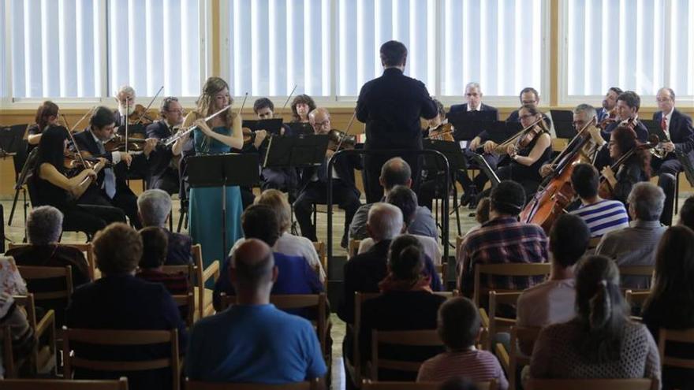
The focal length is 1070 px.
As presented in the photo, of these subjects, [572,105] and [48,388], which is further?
[572,105]

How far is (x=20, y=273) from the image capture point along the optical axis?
14.9 ft

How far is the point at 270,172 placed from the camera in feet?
30.0

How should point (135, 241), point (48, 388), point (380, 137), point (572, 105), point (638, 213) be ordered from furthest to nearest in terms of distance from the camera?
1. point (572, 105)
2. point (380, 137)
3. point (638, 213)
4. point (135, 241)
5. point (48, 388)

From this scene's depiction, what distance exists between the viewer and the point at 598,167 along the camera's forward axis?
7914mm

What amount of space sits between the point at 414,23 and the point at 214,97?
5908mm

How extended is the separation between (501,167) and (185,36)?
4952 mm

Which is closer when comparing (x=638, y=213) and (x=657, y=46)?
(x=638, y=213)

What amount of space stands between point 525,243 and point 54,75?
8970 mm

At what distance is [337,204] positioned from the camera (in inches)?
327

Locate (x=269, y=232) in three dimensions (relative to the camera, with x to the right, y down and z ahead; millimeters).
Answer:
(-318, 152, 4371)

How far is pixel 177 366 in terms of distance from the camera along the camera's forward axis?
3633 mm

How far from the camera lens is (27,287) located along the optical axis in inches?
182

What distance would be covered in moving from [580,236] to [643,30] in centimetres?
915

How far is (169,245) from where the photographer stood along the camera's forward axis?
4.90 m

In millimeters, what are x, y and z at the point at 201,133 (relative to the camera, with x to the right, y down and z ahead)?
(-970, -410, 7129)

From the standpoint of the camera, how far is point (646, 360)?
309cm

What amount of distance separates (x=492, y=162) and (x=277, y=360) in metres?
6.98

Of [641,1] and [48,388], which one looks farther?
[641,1]

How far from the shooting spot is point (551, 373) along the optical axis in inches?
122

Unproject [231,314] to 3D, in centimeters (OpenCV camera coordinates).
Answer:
(-34, 35, 311)

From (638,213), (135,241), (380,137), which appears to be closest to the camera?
(135,241)

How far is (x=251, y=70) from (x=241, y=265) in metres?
9.57
